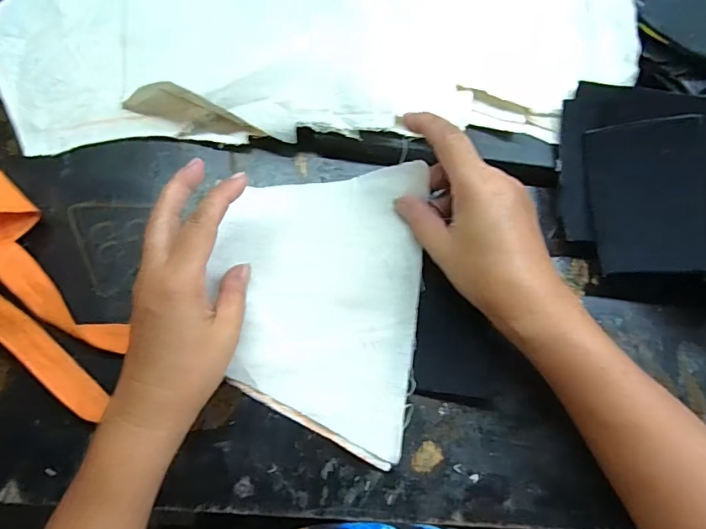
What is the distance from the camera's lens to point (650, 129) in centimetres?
33.6

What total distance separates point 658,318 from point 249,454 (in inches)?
12.53

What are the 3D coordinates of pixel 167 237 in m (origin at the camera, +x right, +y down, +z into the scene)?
(-0.116, -0.017, 0.297)

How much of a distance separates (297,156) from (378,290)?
128 mm

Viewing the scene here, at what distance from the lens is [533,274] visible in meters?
0.29

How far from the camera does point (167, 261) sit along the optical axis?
28.3 centimetres

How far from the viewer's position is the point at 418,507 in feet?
1.07

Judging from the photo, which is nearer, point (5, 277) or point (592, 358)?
point (592, 358)

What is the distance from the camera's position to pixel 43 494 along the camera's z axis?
0.32 metres

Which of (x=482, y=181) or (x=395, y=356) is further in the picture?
(x=395, y=356)

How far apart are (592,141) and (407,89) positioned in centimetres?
14.1

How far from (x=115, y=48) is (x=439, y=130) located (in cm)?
27.7

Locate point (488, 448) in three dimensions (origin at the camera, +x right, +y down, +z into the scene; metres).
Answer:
(0.096, 0.131, 0.336)

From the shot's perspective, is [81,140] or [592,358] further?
[81,140]

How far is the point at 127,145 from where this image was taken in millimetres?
378

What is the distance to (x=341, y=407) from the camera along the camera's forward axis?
1.102ft

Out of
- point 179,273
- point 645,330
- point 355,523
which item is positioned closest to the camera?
point 179,273

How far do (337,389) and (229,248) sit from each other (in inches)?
5.03

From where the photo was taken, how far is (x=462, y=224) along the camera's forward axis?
0.30 metres

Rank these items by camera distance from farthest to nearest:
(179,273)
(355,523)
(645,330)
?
(645,330)
(355,523)
(179,273)

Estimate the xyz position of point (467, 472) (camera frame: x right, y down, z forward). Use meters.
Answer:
(0.080, 0.145, 0.331)

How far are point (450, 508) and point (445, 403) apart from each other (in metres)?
0.07

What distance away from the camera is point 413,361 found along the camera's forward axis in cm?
33.7
